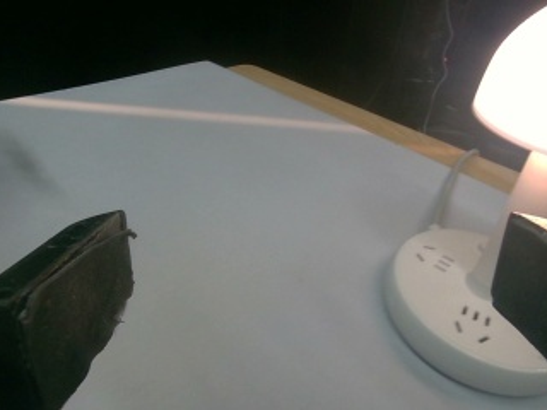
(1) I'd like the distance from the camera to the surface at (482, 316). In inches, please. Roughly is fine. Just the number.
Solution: 9
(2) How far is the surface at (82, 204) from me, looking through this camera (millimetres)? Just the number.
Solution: 326
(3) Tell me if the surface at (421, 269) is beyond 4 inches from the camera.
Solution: yes
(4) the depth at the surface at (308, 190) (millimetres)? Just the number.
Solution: 361
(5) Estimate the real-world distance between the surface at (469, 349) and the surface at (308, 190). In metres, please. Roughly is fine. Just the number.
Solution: 0.20
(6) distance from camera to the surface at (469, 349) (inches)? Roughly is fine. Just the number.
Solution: 8
